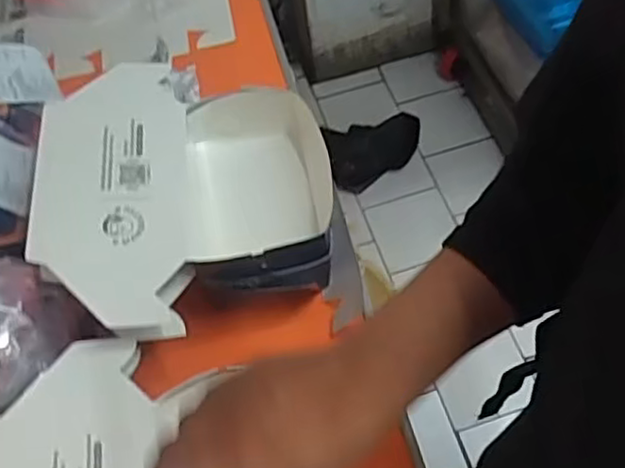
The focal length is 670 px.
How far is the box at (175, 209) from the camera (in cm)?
59.9
